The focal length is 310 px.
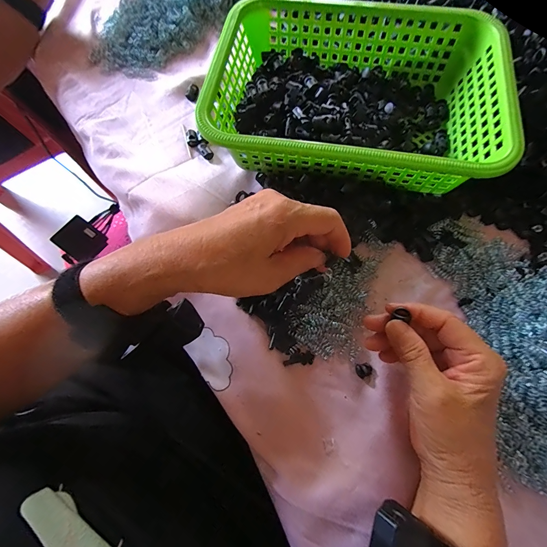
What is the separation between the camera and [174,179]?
0.352 m

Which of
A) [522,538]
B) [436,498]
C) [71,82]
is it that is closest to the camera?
[436,498]

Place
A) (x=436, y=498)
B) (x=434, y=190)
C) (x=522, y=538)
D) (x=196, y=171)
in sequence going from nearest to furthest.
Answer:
1. (x=436, y=498)
2. (x=522, y=538)
3. (x=434, y=190)
4. (x=196, y=171)

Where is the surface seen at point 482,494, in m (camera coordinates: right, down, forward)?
(0.137, 0.144, 0.203)

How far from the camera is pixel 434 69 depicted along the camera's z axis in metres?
0.373

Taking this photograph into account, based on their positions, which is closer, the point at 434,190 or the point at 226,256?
the point at 226,256

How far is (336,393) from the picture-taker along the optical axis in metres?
0.285

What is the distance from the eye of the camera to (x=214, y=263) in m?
0.197

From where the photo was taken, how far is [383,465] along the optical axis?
0.253 metres

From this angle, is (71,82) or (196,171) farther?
(71,82)

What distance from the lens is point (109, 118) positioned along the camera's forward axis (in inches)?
15.83

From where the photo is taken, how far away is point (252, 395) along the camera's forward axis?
0.926 ft

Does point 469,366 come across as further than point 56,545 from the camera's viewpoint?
Yes

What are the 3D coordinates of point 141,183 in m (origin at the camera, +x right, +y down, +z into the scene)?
(-0.150, -0.103, 0.351)

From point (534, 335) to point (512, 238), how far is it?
113 millimetres

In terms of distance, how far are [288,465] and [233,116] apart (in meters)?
0.349

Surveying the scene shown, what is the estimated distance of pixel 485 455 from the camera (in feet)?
0.673

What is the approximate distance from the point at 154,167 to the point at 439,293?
0.345 metres

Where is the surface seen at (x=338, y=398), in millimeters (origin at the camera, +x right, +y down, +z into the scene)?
(60, 114, 283)

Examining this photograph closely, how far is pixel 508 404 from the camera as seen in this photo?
0.266 meters

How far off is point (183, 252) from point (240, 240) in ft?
0.122

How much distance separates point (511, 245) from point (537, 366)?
12.8cm

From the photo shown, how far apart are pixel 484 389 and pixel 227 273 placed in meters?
0.191
